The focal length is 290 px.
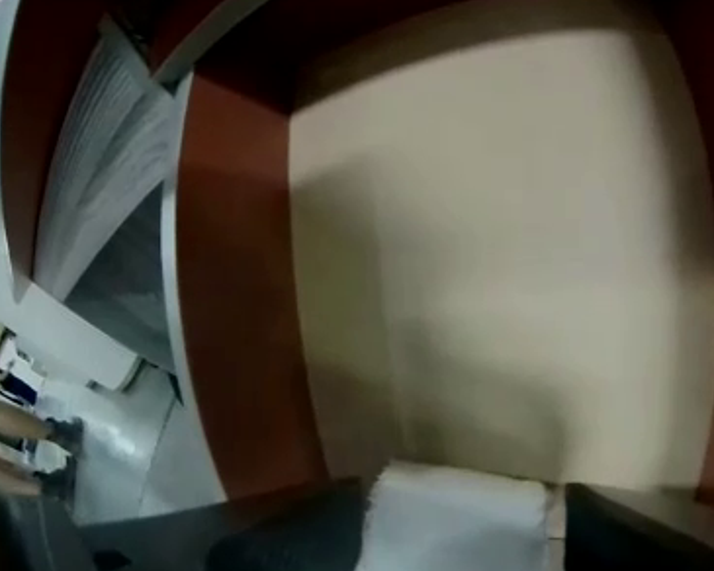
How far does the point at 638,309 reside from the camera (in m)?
0.065

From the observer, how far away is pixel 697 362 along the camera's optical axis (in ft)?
0.167

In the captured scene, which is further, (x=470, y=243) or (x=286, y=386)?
(x=286, y=386)

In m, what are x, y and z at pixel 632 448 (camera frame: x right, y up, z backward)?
(0.094, -0.058, -0.062)

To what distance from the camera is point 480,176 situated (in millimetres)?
97

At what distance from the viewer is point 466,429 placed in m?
0.101

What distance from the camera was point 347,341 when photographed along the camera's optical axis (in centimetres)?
13.3

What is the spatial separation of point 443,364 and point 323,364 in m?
0.061

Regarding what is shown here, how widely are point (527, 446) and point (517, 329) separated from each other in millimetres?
47

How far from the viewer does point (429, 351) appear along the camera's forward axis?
10.9cm

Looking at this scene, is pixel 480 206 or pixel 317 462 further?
pixel 317 462

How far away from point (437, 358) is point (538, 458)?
57 millimetres

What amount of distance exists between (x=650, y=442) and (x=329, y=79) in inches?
8.39

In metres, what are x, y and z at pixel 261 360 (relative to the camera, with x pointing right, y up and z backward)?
(-0.043, -0.032, -0.132)

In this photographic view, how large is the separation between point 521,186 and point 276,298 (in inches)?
4.47

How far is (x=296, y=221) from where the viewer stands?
15.0 centimetres

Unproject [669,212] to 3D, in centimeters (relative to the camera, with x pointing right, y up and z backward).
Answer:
(9.6, 3.0, -5.9)

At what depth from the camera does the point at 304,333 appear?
0.490 feet

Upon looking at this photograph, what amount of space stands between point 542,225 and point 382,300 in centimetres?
6.8

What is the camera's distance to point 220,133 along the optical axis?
0.124 meters

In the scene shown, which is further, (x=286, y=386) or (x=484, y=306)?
(x=286, y=386)
